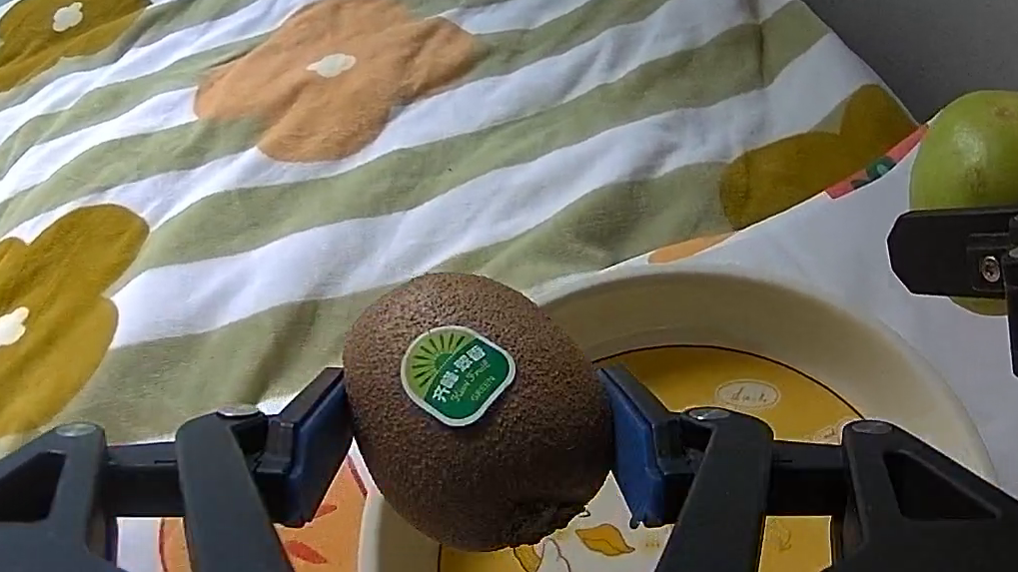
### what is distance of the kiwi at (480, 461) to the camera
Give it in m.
It's 0.121 m away.

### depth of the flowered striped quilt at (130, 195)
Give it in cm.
64.4 cm from the camera.

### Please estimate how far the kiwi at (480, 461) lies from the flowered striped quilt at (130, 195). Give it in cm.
Roughly 61.7 cm.

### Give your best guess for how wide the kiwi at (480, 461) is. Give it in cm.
Somewhere near 4.5 cm.

